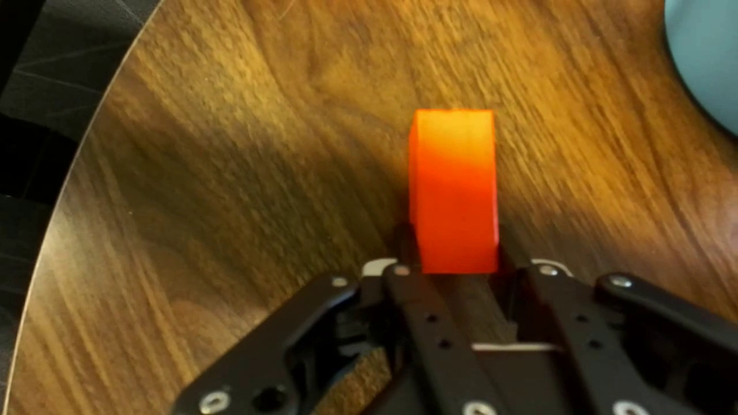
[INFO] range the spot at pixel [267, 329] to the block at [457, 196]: 8.5 cm
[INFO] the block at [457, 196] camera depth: 15.5 cm
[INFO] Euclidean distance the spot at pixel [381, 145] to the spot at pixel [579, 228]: 9.6 cm
